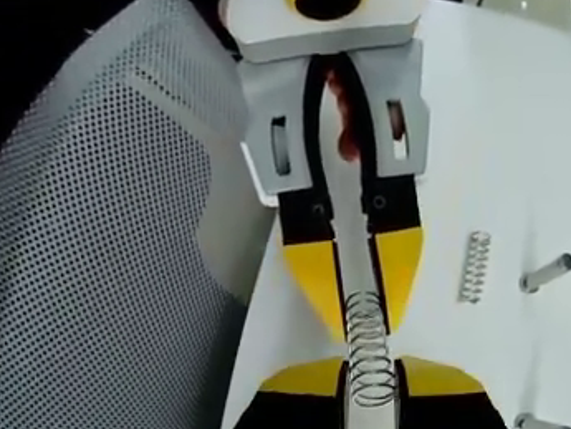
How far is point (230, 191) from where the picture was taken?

Point (230, 191) sits about 27 cm away.

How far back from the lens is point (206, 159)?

25 cm, roughly.

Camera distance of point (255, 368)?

That's 23 cm.

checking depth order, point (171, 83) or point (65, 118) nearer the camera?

That would be point (65, 118).

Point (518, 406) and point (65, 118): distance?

roughly 33 cm

